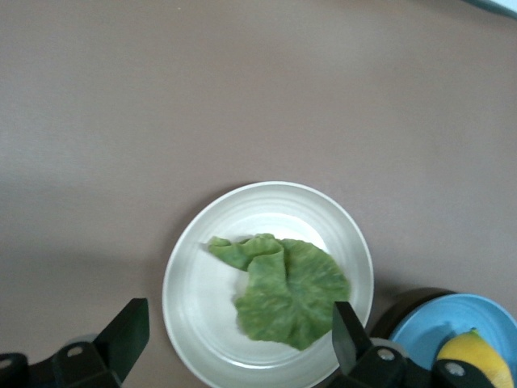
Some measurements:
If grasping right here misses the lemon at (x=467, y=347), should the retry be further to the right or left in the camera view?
right

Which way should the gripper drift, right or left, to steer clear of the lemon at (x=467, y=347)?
left

